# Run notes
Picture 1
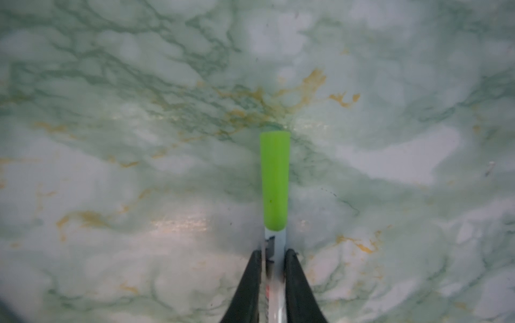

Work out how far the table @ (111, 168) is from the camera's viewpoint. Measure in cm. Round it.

8 centimeters

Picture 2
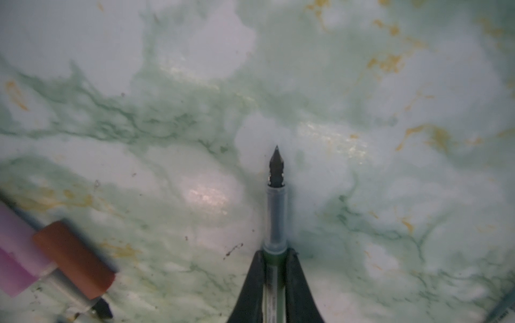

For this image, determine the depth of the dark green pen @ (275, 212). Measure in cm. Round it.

8 centimeters

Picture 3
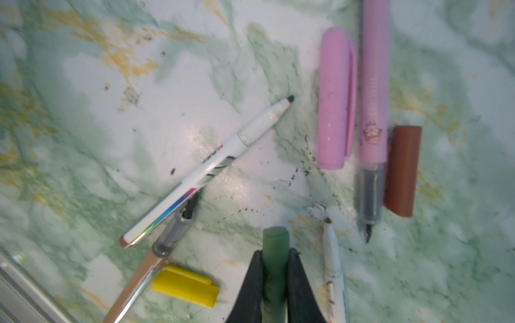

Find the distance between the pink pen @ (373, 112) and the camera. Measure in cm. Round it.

8 centimeters

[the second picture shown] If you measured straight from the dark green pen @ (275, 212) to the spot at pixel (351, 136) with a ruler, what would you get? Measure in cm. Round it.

5 centimeters

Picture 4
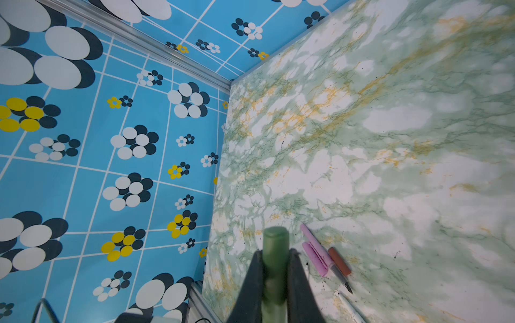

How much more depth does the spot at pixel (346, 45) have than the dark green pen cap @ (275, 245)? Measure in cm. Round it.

27 centimeters

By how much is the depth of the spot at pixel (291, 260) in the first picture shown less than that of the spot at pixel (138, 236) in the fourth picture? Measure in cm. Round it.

48 centimeters

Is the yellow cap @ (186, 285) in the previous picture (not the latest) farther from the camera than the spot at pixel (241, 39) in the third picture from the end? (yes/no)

yes

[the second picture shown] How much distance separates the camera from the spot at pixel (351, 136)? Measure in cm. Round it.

8 centimeters

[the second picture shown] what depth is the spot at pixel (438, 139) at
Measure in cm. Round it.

8 centimeters

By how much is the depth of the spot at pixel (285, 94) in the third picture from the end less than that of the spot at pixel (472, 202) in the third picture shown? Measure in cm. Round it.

2 centimeters

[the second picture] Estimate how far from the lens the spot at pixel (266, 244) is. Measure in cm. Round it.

9 centimeters

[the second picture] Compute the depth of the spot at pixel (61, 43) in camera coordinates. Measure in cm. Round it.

7 centimeters

